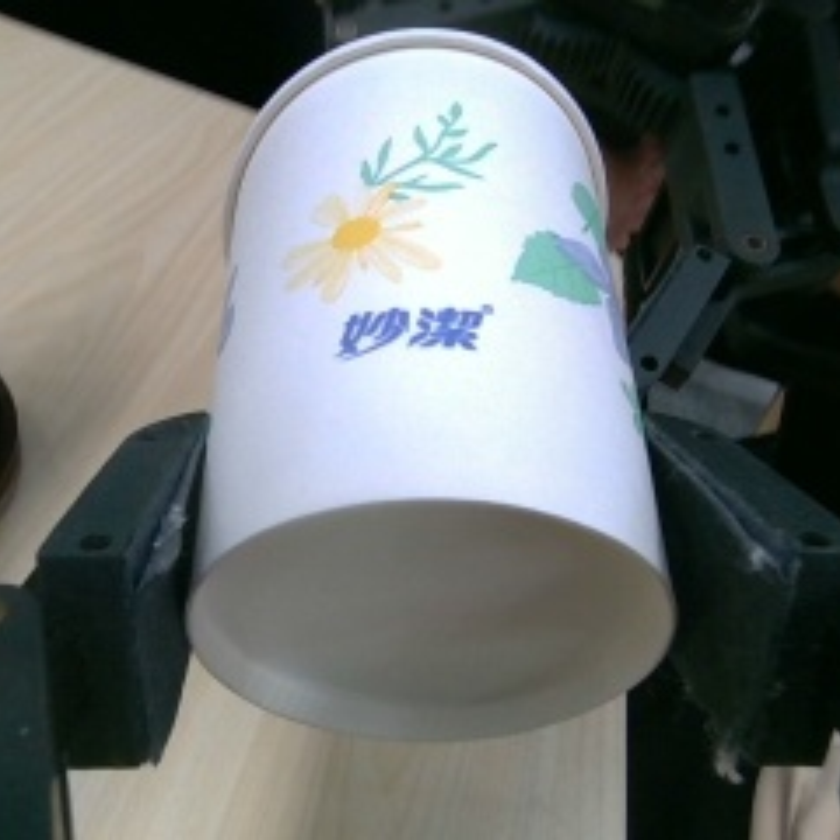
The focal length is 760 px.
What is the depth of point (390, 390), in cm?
7.2
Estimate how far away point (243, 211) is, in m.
0.105
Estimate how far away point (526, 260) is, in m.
0.082
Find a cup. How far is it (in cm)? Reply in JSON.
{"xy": [428, 351], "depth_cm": 7.3}
